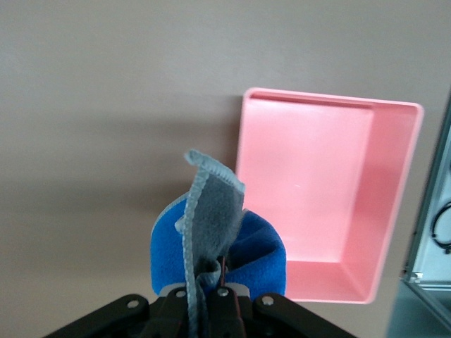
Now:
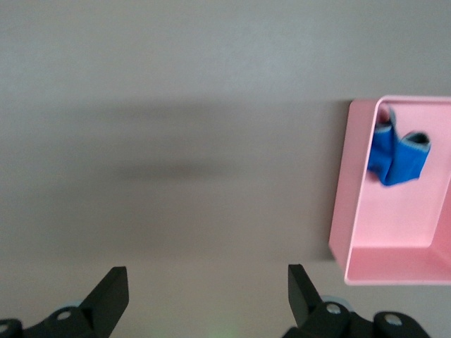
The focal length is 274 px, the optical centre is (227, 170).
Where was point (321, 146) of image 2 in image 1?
[214, 145]
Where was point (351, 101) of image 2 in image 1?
[244, 97]
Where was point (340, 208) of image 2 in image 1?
hidden
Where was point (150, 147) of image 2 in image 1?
[23, 135]
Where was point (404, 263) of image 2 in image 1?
[303, 279]
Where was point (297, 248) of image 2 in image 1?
hidden
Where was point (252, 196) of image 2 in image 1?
[140, 196]
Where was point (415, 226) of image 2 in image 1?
[322, 239]
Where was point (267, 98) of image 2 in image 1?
[151, 88]
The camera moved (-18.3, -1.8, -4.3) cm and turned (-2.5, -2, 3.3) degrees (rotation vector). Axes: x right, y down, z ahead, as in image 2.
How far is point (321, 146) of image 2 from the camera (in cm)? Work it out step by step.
In image 1: (214, 145)
Lens distortion: small
Without the rotation = (214, 145) rotated by (2.5, 2, -3.3) degrees = (222, 133)
Parallax in x = 222 − 321 = -99 px
Pixels from centre = 222 − 227 = -5 px
Depth = (focal length × move right − pixels from centre × move ahead) ÷ parallax = (274 × (-18.3) − (-5) × (-4.3)) ÷ (-99) = (-5014.2 − 21.5) ÷ (-99) = -5035.7 ÷ (-99) = 50.9 cm
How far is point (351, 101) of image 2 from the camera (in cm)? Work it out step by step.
In image 1: (244, 97)
Lens distortion: small
Without the rotation = (244, 97) rotated by (2.5, 2, -3.3) degrees = (249, 83)
Parallax in x = 249 − 351 = -102 px
Pixels from centre = 249 − 227 = 22 px
Depth = (focal length × move right − pixels from centre × move ahead) ÷ parallax = (274 × (-18.3) − 22 × (-4.3)) ÷ (-102) = (-5014.2 − (-94.6)) ÷ (-102) = -4919.6 ÷ (-102) = 48.2 cm
